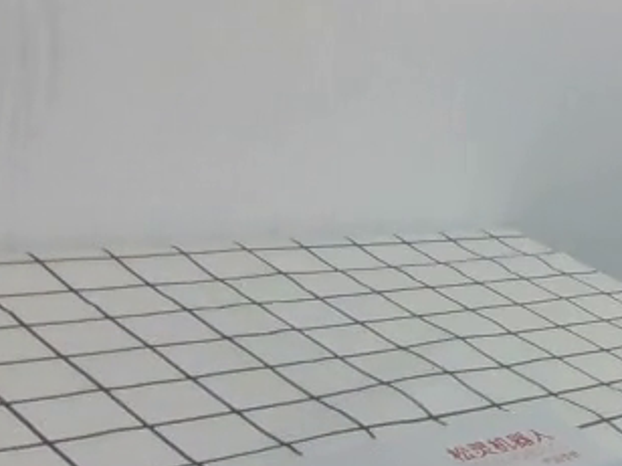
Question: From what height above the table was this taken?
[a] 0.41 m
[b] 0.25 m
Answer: b

